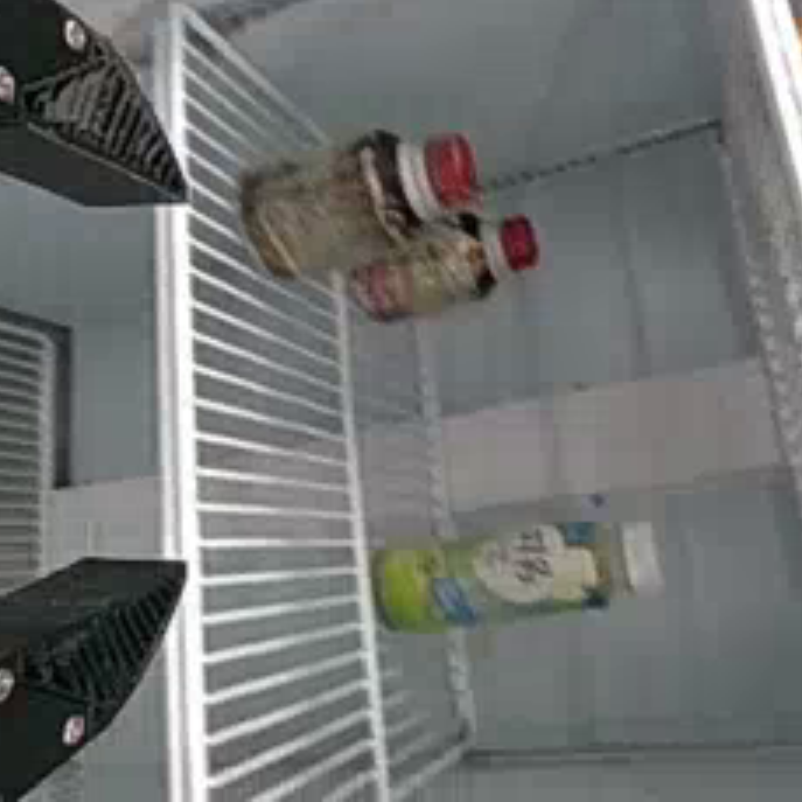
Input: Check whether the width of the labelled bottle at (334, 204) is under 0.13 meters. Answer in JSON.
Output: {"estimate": true}
